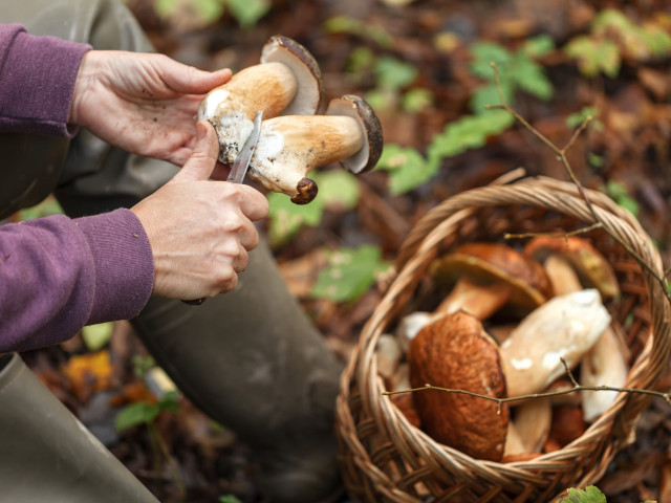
**Question:** Pixel column 168, row 349 — depth, in cm? Number only.
**Answer:** 85.9

**Question:** How far from the camera would you say the knife is, in cm? Number only.
**Answer:** 73.9

**Question:** Judging by depth only, is the mushroom at column 609, row 344 nearer to the viewer than the sweater cuff at column 118, row 264? True or false?
**Answer:** False.

**Question:** distance from camera to the brown mushroom cap at column 461, row 371, in cm? Number only.
**Answer:** 78.5

**Question:** Checking: how far is the mushroom in basket at column 496, row 367 from my camera right now, in cm? Number only.
**Answer:** 77.9

**Question:** Which object lies further away from the lens, pixel column 114, row 311 or pixel column 147, row 69?
**Answer:** pixel column 147, row 69

